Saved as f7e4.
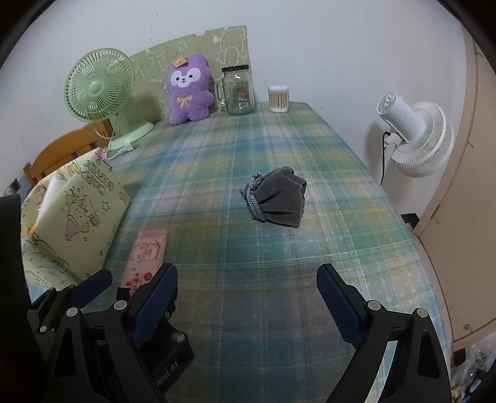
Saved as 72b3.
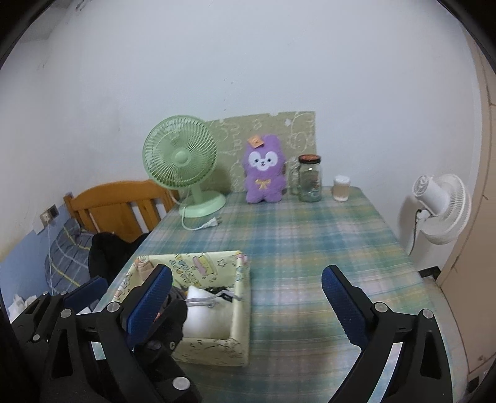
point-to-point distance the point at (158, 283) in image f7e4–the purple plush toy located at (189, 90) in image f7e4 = 20.4 inches.
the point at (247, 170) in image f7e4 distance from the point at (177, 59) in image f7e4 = 19.3 inches.
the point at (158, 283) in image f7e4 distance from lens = 3.4 inches.
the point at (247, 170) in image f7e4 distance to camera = 10.4 inches.
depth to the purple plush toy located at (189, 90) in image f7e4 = 16.8 inches.
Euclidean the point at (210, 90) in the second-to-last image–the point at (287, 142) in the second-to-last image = 13.2 inches.
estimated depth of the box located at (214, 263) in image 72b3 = 11.7 inches.
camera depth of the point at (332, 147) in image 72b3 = 23.6 inches.
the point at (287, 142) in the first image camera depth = 12.6 inches.
